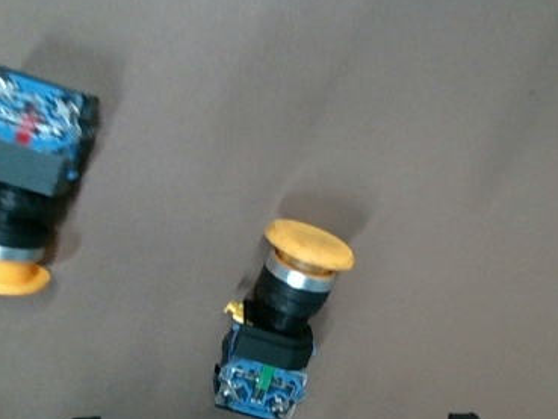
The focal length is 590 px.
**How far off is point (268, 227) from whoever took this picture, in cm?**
Close to 24.1 centimetres.

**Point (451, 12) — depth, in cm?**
I'd say 24.3 centimetres.

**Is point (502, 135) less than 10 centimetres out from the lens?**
no

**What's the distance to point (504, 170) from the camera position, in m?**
About 0.259 metres.

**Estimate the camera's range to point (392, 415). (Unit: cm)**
Approximately 28.0 centimetres.

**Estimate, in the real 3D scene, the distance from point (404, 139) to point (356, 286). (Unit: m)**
Close to 0.069 metres.

